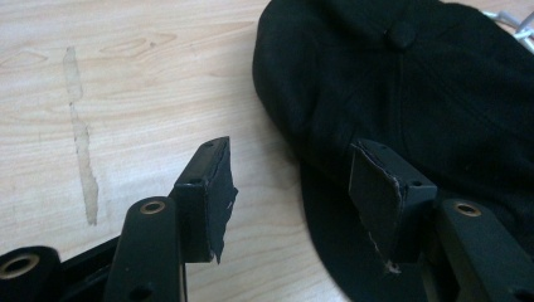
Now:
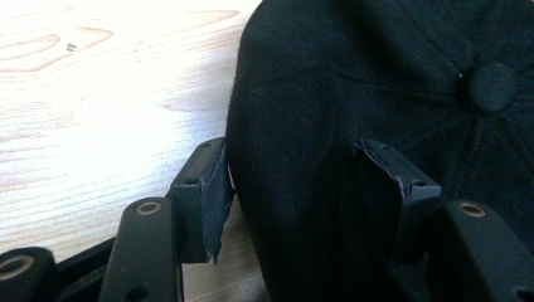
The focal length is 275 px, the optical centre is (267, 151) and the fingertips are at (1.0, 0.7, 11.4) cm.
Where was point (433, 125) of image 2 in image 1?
[376, 64]
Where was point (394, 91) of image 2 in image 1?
[351, 48]
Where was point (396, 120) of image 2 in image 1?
[354, 65]
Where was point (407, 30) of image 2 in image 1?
[352, 10]
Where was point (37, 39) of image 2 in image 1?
[133, 41]
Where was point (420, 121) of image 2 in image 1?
[368, 63]
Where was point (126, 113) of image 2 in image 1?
[188, 78]
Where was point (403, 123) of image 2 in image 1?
[359, 67]
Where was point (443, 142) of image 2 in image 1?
[383, 75]
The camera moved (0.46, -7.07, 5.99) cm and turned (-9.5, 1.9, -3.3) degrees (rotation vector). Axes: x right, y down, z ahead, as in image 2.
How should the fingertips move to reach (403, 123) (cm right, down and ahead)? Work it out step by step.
In image 1: (359, 67)
Lens distortion: small
Corrected for the turn = (359, 67) rotated by (9.5, -1.9, 3.3) degrees = (361, 21)
Disparity in y = 21 - 123 = -102 px
Pixels from centre = 21 - 151 = -130 px
Depth = (focal length × move down - pixels from centre × move ahead) / disparity = (275 × (-7.07) - (-130) × 5.99) / (-102) = (-1944.25 - (-778.7)) / (-102) = -1165.55 / (-102) = 11.4 cm
Right of the camera = (x - centre x) × depth / focal length = (403 - 267) × 11.4 / 275 = 5.6 cm
Down from the camera = (y - centre y) × depth / focal length = (123 - 151) × 11.4 / 275 = -1.2 cm
From the fingertips = (right, down, depth) - fingertips = (5.6, -1.2, 11.4) - (1.0, 0.7, 11.4) = (4.6, -1.9, 0.0) cm
Would the fingertips close on that exact spot? maybe
